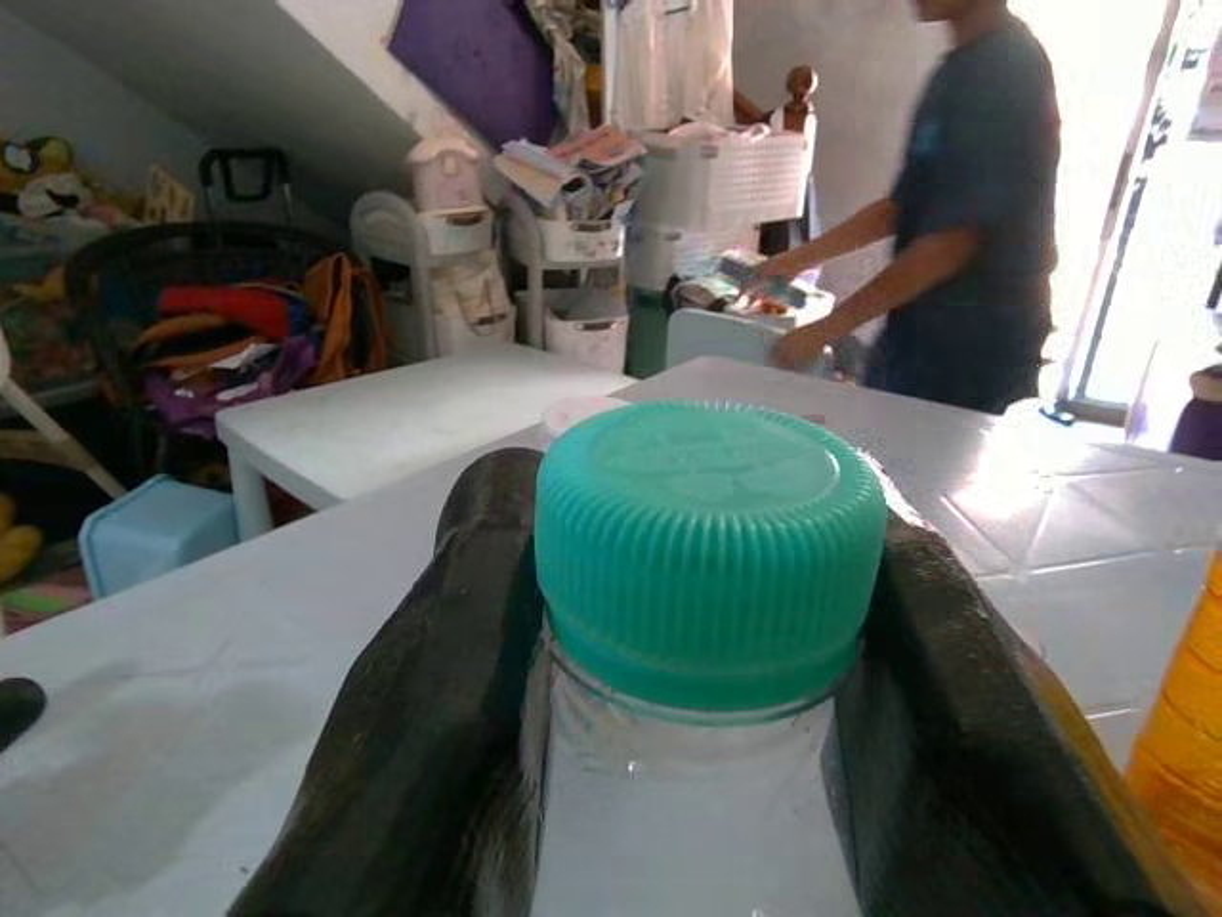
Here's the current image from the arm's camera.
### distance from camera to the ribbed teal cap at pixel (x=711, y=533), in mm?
59 mm

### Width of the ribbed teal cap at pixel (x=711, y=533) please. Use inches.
1.2 in

